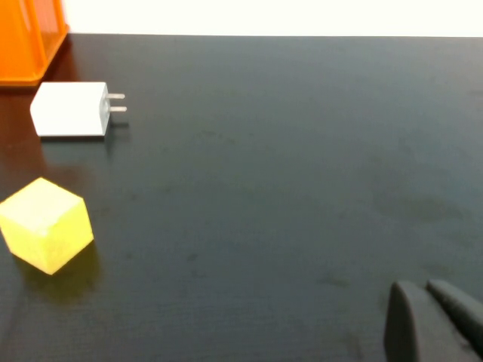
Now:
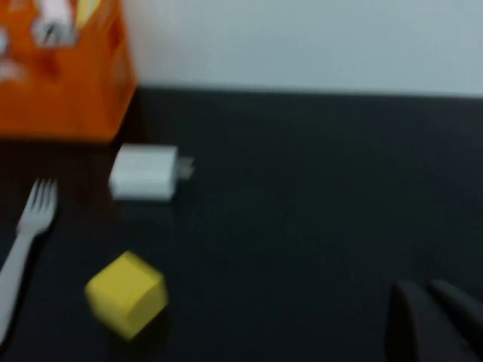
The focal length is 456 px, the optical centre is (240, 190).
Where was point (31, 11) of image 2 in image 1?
out of view
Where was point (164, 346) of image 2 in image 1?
[90, 280]
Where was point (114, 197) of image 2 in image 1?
[36, 137]
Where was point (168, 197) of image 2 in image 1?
[99, 131]
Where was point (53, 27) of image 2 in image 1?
out of view
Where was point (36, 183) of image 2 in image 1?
out of view
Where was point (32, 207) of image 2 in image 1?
out of view
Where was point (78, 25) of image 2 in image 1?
out of view
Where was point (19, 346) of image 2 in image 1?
out of view
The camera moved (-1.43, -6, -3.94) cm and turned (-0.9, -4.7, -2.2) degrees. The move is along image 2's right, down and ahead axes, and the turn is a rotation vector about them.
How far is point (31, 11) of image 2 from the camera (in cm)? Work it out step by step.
Match in image 1: out of view, so can't triangulate
Estimated depth ≈ 46.2 cm
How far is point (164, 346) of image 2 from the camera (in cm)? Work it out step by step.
Match in image 1: (90, 280)
Lens distortion: small
Corrected for the turn = (90, 280) rotated by (0.9, 4.7, 2.2) degrees = (128, 266)
Parallax in y = 266 − 346 = -80 px
Pixels from centre = 266 − 190 = 76 px
Depth = (focal length × move down − pixels from centre × move ahead) / parallax = (456 × (-6) − 76 × (-3.94)) / (-80) = (-2736 − (-299.44)) / (-80) = -2436.56 / (-80) = 30.5 cm
